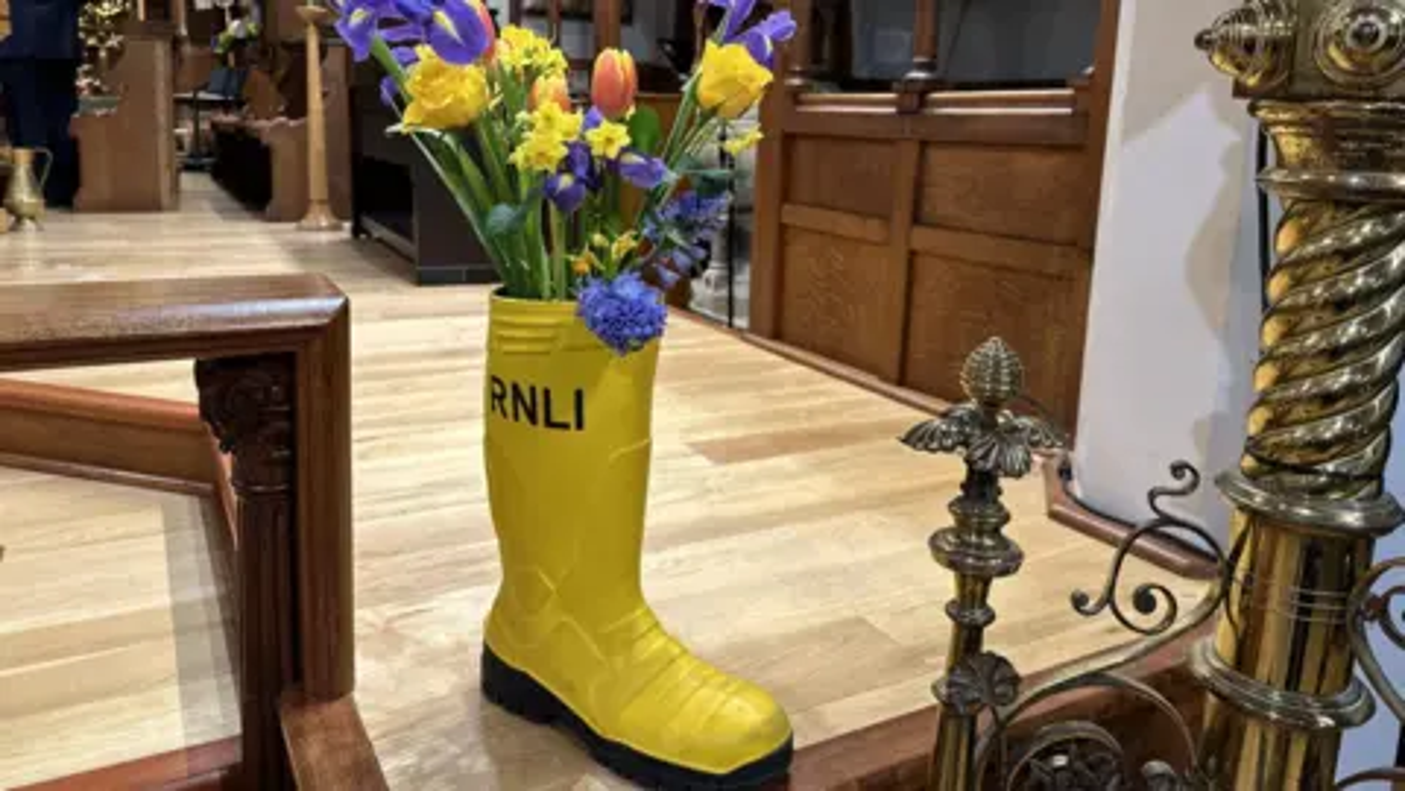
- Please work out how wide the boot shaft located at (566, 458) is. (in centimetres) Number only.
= 13.1
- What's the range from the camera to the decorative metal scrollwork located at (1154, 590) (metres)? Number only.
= 1.333
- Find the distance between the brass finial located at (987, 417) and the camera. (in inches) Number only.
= 51.7
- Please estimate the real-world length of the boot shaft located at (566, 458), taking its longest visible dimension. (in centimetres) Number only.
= 25.2
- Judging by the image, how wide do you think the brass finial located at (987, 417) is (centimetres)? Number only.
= 10.9
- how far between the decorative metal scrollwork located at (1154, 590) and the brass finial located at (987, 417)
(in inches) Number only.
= 7.2
